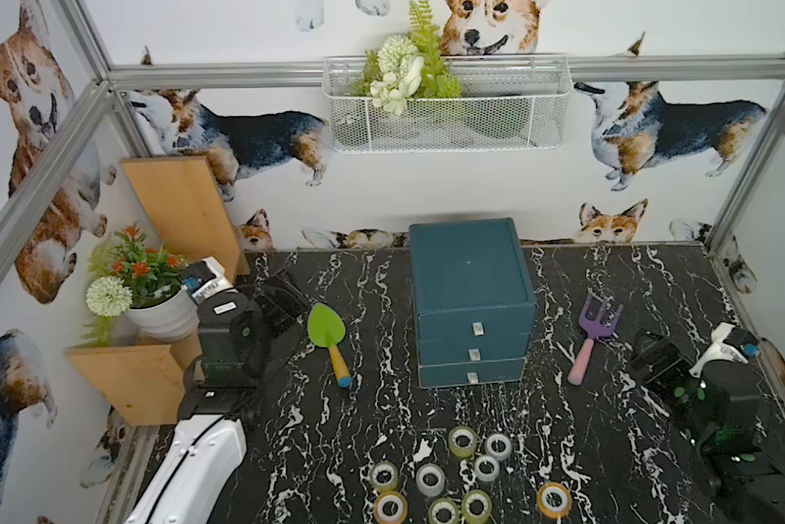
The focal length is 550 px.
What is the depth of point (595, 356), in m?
1.060
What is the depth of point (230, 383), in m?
0.639
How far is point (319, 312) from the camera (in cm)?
111.7
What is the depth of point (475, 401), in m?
0.999
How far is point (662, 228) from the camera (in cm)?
126.3
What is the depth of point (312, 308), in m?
1.118
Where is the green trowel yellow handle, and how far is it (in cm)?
(325, 327), 110.3 cm
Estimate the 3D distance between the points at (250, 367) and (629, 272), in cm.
85.7
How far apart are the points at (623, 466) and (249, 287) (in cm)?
81.4
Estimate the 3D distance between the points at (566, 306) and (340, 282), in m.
0.480
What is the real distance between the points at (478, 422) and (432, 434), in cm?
8.3
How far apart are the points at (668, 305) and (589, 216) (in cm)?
25.5
